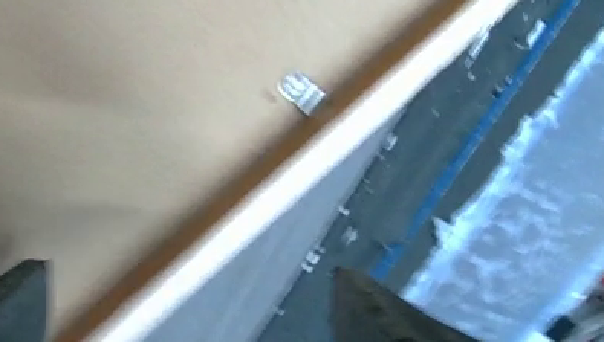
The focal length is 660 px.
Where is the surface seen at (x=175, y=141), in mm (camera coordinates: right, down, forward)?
(-33, -8, 167)

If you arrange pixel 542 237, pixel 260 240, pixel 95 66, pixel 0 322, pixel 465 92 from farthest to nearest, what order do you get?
pixel 542 237
pixel 465 92
pixel 260 240
pixel 95 66
pixel 0 322

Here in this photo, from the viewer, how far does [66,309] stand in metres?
0.172

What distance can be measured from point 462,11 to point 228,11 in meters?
0.084

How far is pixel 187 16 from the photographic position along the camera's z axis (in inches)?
5.71

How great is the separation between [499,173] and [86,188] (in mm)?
241

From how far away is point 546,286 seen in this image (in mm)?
578

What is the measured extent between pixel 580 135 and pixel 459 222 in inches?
3.87

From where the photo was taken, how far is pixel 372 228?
29.1 centimetres

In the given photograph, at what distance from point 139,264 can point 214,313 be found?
0.069m

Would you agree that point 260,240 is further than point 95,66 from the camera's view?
Yes

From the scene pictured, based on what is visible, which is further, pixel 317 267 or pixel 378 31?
pixel 317 267

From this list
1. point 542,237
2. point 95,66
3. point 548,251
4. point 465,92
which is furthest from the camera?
point 548,251

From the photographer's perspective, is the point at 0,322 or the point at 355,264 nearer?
the point at 0,322

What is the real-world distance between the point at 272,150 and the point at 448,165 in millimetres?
131

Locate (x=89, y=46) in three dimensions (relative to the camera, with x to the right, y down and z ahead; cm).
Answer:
(-4.4, -2.6, 13.2)

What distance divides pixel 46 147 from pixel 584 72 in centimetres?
27.7

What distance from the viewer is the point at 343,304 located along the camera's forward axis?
0.445 ft

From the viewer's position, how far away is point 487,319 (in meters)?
0.525

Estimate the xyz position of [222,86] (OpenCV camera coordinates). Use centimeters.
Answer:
(-2.1, -2.1, 16.6)

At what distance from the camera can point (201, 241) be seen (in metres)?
0.189

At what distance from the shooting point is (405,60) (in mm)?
204

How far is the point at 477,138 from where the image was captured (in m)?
0.302
